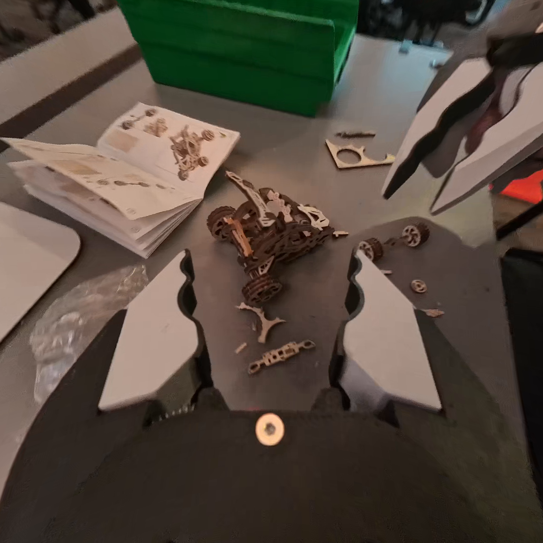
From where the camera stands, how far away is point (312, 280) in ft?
0.702

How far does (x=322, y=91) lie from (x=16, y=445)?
0.447 meters

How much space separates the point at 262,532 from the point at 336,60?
1.458 ft

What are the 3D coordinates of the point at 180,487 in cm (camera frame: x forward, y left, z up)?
(4.1, 1.7, -3.9)

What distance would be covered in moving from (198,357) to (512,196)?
6.113 feet

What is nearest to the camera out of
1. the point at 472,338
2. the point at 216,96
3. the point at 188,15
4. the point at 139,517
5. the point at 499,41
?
the point at 139,517

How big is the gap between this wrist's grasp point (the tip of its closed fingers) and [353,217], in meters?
0.142

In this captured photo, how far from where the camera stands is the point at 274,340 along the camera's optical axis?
18.7cm

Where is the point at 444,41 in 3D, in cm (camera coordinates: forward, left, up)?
(221.5, -167.9, 223.4)

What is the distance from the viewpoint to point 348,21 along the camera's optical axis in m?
0.372

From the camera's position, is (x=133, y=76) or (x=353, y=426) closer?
(x=353, y=426)

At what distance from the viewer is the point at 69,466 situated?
47mm

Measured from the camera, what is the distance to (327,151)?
0.303 metres

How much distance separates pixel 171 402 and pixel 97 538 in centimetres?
2.8

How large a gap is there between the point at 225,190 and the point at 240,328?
0.526ft

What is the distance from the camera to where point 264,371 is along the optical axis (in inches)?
6.92

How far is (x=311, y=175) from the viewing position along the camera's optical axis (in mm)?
280

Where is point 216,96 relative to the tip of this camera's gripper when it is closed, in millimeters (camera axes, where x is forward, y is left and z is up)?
(201, 85, 255)

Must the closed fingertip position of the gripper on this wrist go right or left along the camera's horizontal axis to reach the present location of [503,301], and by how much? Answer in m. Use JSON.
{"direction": "right", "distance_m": 0.214}

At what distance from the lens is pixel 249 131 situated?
1.035ft

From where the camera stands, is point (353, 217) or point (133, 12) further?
point (133, 12)

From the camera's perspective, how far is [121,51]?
16.07 inches

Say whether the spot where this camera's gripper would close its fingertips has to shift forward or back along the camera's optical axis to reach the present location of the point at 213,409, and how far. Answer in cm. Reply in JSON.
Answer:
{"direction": "back", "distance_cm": 9.6}

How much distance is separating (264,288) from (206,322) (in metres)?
0.060

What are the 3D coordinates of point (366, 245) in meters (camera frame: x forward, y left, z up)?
(0.216, -0.090, 0.024)

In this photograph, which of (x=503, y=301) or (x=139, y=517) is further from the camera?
(x=503, y=301)

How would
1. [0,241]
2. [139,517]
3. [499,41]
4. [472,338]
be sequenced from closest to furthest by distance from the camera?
[139,517], [499,41], [472,338], [0,241]
